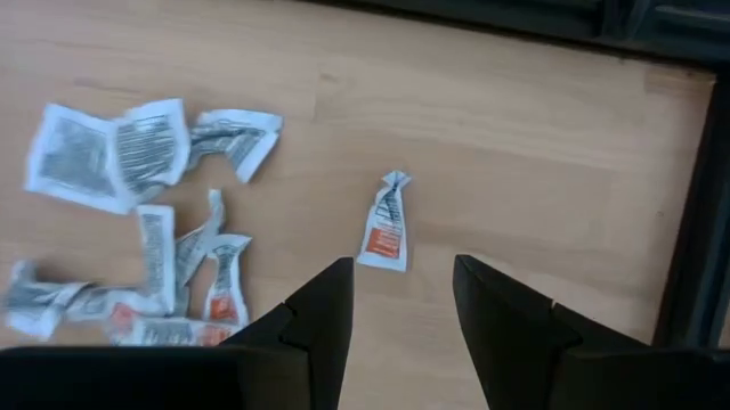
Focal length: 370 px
Input: Measure the straight-line distance from the point at (651, 131) to the point at (550, 154).
a. 11 inches b. 2 inches c. 5 inches d. 24 inches
Output: b
Input: Distance of the point at (254, 54) from the lens?
a. 5 inches b. 8 inches c. 14 inches
Output: b
Input: From where this photo was taken, how far away is the point at (215, 321)?
a. 9 inches b. 17 inches c. 4 inches d. 2 inches
Output: a
Input: what is distance of the point at (550, 154) to the camera
a. 8 inches b. 12 inches
Output: a
Input: Could you work out the distance between the point at (254, 54) and the point at (340, 87)?
a. 1 inch b. 2 inches
Output: b
Input: What's the z-distance of the point at (340, 87) from the camera?
a. 4 inches b. 2 inches c. 8 inches d. 17 inches
Output: c
Input: I want to know how far the point at (184, 253) is from the camera.
a. 8 inches b. 21 inches c. 5 inches d. 13 inches
Output: a
